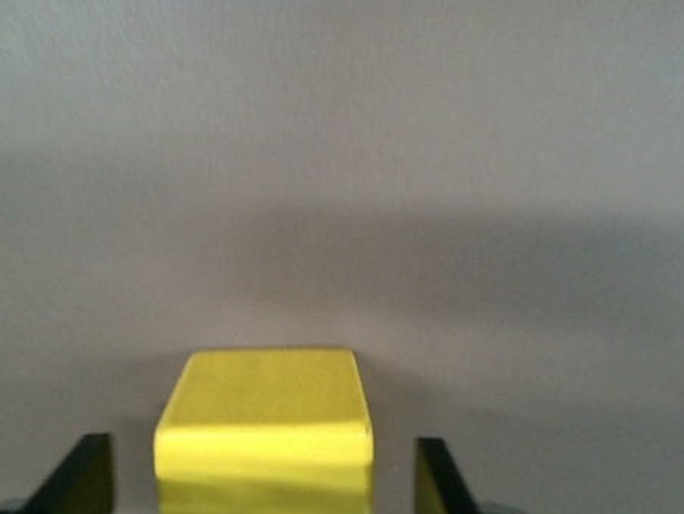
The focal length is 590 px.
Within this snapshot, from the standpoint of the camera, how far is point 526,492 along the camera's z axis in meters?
0.191

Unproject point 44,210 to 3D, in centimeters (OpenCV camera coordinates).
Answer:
(-8.8, -1.4, 16.7)

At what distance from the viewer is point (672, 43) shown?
0.165 metres

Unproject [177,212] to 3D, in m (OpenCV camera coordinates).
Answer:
(-0.048, -0.013, 0.169)

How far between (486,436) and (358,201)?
84 mm

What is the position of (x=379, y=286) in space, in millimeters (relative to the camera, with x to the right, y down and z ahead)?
(11, 9, 176)

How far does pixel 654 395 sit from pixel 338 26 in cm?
14.6

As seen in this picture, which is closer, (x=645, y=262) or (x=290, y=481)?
(x=290, y=481)

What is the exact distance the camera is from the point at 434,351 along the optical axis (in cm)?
18.0

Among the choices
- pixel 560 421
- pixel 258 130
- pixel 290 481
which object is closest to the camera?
pixel 290 481

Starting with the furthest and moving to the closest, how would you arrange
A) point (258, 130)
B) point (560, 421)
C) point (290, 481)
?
point (560, 421) > point (258, 130) > point (290, 481)

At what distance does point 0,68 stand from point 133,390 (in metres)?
0.102

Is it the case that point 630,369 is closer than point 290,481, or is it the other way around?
point 290,481

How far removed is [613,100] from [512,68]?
0.030 metres

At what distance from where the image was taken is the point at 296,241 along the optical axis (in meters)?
0.172

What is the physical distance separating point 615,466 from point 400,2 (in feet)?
0.513

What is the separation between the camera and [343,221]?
0.562ft

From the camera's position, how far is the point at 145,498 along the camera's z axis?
0.613ft

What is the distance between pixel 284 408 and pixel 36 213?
94mm

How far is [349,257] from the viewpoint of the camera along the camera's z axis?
0.569ft

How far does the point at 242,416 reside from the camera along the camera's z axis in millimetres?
140

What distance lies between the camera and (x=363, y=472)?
0.440 ft
